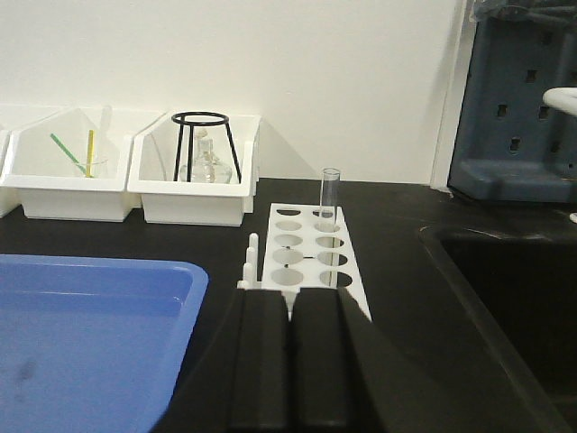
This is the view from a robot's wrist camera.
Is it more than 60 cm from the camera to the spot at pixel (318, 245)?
No

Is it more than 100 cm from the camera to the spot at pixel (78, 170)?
No

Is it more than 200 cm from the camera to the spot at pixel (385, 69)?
No

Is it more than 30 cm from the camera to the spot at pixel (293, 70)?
Yes

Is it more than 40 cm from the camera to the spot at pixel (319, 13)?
Yes

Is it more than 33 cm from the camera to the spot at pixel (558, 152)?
Yes

